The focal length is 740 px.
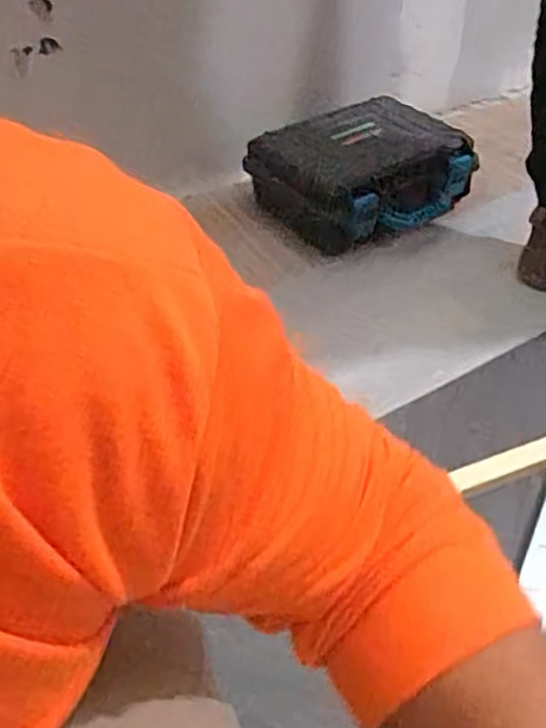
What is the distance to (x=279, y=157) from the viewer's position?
116.0cm

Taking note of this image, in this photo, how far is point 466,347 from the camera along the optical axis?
0.977 metres

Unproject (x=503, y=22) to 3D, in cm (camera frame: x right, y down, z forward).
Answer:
(49.2, -73.2, 144.3)

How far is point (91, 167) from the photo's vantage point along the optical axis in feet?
0.769

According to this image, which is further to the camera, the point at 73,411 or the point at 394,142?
the point at 394,142

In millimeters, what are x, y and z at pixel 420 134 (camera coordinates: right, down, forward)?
(249, -391, 1187)

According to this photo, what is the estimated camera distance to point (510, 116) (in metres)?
1.369

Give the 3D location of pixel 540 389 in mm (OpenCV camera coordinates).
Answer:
(339, 29, 914)

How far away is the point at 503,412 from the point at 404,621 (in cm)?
62.2

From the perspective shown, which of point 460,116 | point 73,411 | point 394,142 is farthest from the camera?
point 460,116

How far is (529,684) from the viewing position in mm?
309

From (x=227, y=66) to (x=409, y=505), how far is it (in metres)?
1.494

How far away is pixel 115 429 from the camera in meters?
0.206

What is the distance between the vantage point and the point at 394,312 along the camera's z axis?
3.368 feet

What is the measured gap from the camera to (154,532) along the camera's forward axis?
22.5 centimetres

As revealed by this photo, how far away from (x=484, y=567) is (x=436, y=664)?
0.147 ft

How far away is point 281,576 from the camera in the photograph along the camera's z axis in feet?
1.030

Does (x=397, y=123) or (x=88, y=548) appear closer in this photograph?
(x=88, y=548)

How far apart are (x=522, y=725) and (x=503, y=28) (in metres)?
1.496

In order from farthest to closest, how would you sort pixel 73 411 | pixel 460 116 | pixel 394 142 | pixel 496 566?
pixel 460 116 → pixel 394 142 → pixel 496 566 → pixel 73 411

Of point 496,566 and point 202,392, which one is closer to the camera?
point 202,392

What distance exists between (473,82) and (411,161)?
609mm

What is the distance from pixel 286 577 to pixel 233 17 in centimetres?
150.3
